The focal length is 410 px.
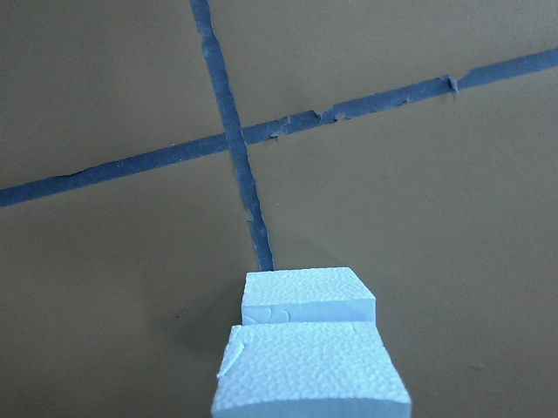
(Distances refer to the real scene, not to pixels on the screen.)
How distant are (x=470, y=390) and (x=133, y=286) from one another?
0.684 feet

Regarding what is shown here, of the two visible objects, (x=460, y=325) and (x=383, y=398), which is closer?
(x=383, y=398)

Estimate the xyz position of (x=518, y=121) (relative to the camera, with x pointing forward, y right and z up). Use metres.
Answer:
(0.231, 0.136, 0.051)

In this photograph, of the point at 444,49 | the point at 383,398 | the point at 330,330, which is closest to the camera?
the point at 383,398

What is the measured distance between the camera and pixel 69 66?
0.752ft

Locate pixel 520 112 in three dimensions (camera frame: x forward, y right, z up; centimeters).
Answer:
(23.0, 13.8, 5.6)

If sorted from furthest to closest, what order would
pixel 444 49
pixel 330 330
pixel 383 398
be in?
pixel 444 49
pixel 330 330
pixel 383 398

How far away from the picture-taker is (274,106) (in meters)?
0.231

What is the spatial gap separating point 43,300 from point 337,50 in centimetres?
22.4

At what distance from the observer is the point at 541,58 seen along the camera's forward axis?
0.229 m

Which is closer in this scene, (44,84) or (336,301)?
(336,301)

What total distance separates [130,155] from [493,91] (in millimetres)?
210

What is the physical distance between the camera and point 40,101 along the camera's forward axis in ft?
0.756

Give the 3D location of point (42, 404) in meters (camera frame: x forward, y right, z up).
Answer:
(0.242, -0.142, -0.116)

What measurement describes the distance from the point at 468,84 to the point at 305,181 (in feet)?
0.352

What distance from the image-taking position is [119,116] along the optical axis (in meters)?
0.231

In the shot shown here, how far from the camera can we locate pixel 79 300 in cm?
23.8

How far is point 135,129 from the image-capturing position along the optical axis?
0.231 m

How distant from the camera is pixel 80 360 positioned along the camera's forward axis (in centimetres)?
24.0

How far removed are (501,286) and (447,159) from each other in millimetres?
81

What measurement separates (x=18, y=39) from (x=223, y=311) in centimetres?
19.4

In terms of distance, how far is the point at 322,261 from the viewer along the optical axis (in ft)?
0.775

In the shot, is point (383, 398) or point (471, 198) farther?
point (471, 198)
